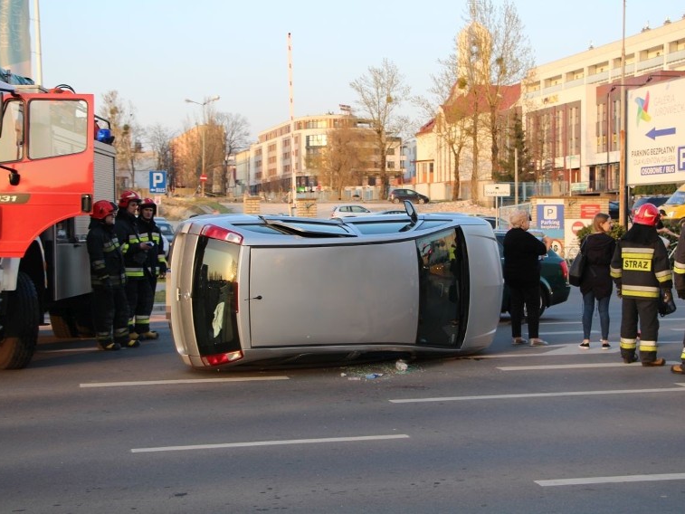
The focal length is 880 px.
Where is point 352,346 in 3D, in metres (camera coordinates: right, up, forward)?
(0.11, -0.98, 9.69)

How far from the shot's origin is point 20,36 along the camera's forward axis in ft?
64.4

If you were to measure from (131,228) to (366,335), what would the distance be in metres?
4.59

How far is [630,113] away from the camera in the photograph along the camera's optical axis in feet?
109

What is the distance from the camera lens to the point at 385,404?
28.0ft

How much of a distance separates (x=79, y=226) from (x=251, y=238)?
3.98 metres

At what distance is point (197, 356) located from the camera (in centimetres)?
972

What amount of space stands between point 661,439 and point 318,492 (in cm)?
305

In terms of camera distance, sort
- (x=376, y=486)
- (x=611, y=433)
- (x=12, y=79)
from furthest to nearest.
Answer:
(x=12, y=79)
(x=611, y=433)
(x=376, y=486)

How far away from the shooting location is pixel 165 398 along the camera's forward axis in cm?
888

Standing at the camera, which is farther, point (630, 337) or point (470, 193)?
point (470, 193)

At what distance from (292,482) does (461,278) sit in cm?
507

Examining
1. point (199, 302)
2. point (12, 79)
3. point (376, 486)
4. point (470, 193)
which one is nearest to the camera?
point (376, 486)

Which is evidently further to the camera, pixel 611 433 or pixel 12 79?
pixel 12 79

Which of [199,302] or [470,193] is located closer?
[199,302]

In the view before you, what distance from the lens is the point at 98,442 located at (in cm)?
712

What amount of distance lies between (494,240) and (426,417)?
12.0 feet

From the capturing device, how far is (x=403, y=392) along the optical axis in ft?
29.9

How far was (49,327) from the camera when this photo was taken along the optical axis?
16.0 meters

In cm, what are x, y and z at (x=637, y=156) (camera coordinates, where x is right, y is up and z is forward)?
(1097, 375, 3273)

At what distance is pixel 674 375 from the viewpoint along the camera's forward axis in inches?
393

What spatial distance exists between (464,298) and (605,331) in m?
2.55

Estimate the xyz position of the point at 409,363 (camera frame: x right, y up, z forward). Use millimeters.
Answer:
(824, -1309, 10848)
